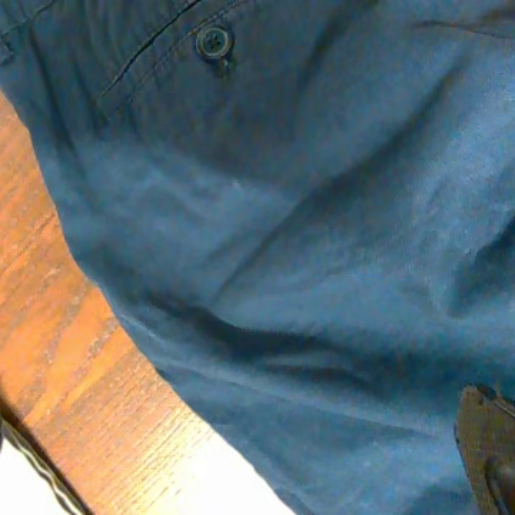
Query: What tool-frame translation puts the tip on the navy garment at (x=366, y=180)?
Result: right: 5.5 centimeters, then up: 2.2 centimeters, then forward: 10.6 centimeters
